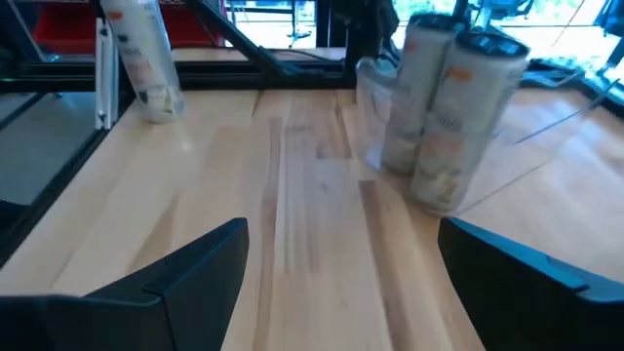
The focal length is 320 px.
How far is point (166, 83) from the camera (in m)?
0.400
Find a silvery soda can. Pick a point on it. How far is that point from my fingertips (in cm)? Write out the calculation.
Where the fingertips would meet: at (347, 229), depth ≈ 10.9 cm
Silvery soda can: at (133, 15), depth ≈ 34.5 cm
Forward = object depth − fingertip depth = 34.5 − 10.9 = 23.6 cm
Right of the fingertips ≈ -21.4 cm
Down from the fingertips ≈ -19.6 cm
Distance = √(forward² + right² + down²) = √(23.6² + (-21.4)² + (-19.6)²) = 37.4 cm
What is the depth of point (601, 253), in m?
0.285
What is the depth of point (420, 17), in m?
0.274
